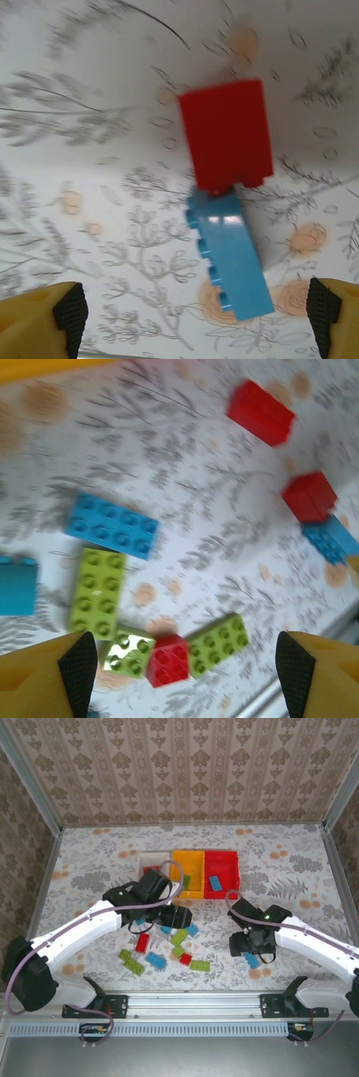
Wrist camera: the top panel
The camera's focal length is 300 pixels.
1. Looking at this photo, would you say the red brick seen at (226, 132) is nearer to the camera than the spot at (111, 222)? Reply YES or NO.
YES.
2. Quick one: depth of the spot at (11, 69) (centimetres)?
About 14.2 centimetres.
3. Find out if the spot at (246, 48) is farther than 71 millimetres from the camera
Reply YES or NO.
YES.
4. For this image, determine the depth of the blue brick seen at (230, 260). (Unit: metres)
About 0.130 metres.
